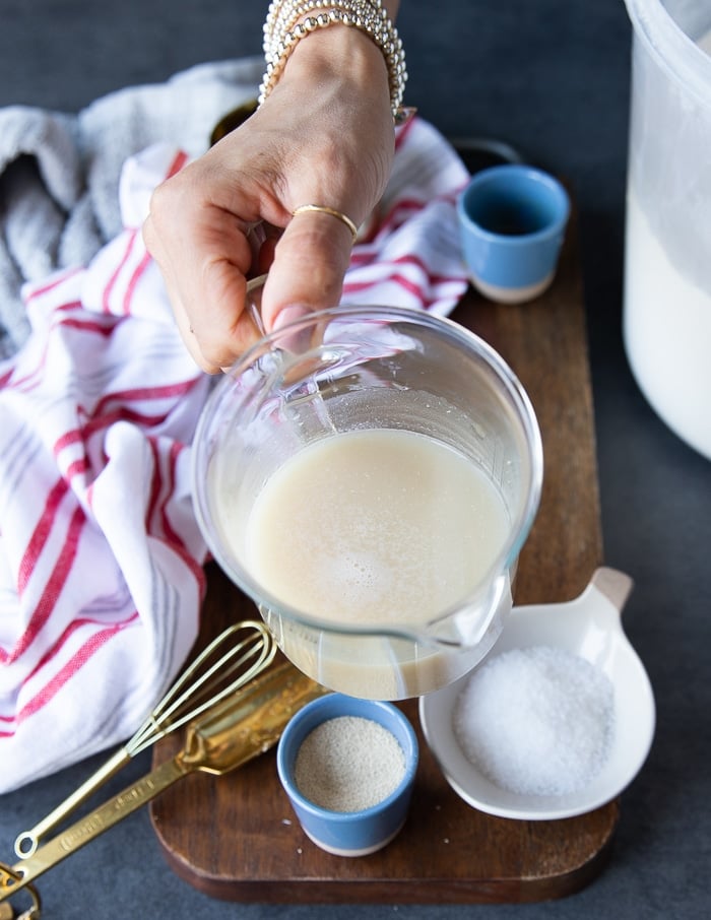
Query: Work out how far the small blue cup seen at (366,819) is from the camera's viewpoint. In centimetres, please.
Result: 61.8 centimetres
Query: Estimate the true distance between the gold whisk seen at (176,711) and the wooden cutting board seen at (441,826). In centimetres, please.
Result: 11.1 centimetres
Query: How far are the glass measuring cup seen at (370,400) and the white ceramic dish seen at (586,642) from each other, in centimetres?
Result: 14.0 centimetres
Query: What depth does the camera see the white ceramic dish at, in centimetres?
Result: 67.9 centimetres
